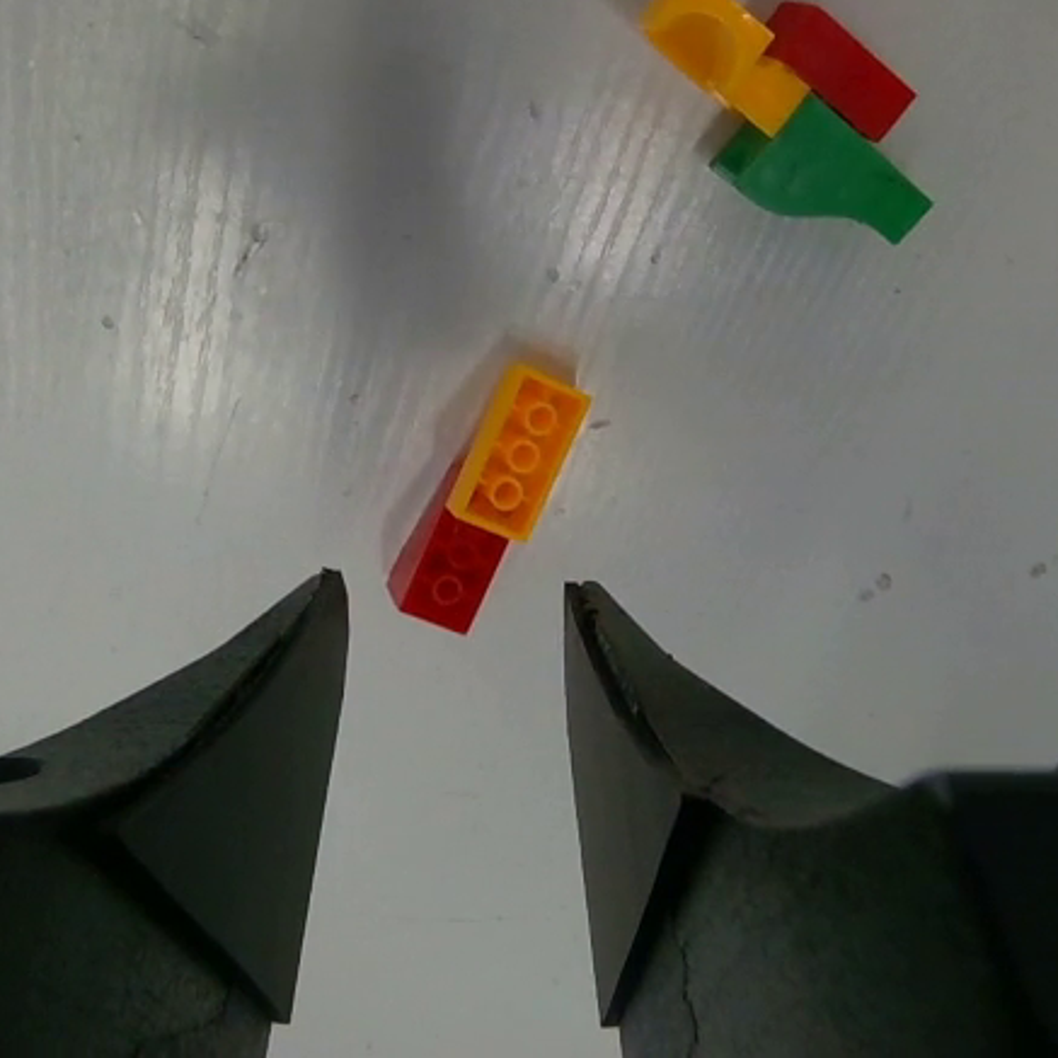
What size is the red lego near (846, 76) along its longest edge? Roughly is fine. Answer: 27 mm
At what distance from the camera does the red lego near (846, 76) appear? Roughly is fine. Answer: 153 mm
